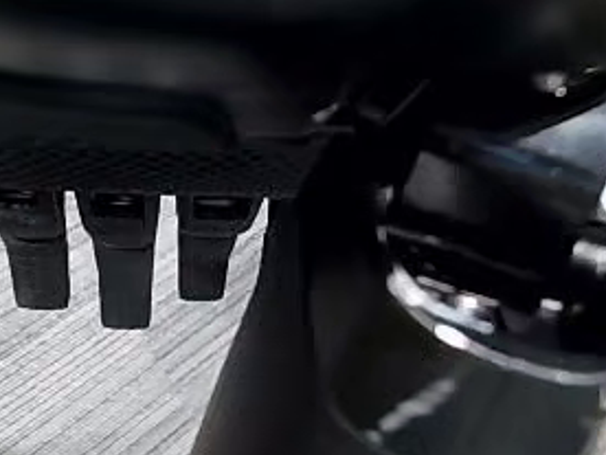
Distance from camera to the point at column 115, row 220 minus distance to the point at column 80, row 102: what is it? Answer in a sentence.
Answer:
The distance from the camera to the point at column 115, row 220 minus the distance to the point at column 80, row 102 comes out to 7.4 cm.
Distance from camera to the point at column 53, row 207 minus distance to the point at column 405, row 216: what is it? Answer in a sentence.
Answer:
The distance from the camera to the point at column 53, row 207 minus the distance to the point at column 405, row 216 comes out to 5.1 cm.
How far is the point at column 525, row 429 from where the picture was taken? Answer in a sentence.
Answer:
The range from the camera to the point at column 525, row 429 is 6.1 cm.
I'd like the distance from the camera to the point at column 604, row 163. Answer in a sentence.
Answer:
The point at column 604, row 163 appears at a camera distance of 6.5 cm.
